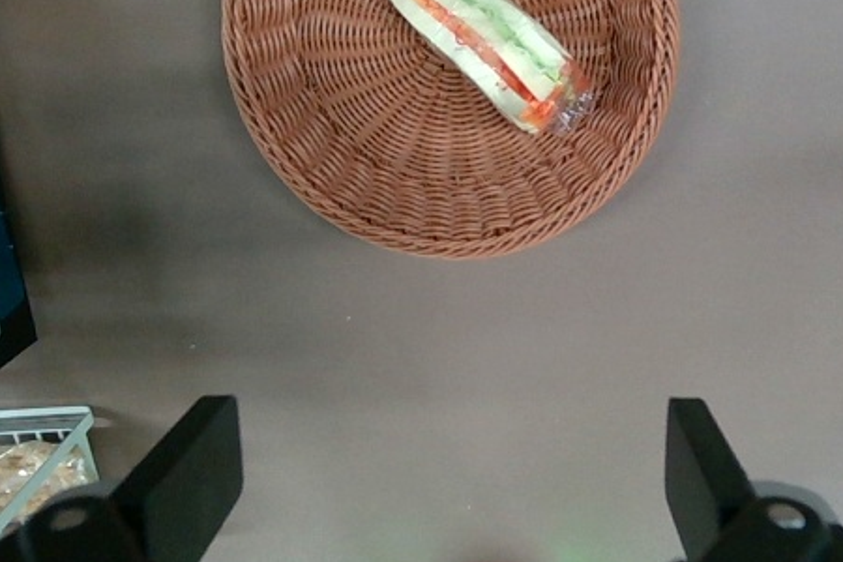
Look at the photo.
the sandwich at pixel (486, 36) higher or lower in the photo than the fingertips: higher
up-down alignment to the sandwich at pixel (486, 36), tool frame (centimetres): up by 9
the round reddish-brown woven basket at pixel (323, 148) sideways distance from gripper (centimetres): left by 12
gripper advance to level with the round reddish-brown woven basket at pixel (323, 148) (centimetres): 36
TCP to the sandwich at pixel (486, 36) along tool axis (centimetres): 28
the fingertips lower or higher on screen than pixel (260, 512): higher
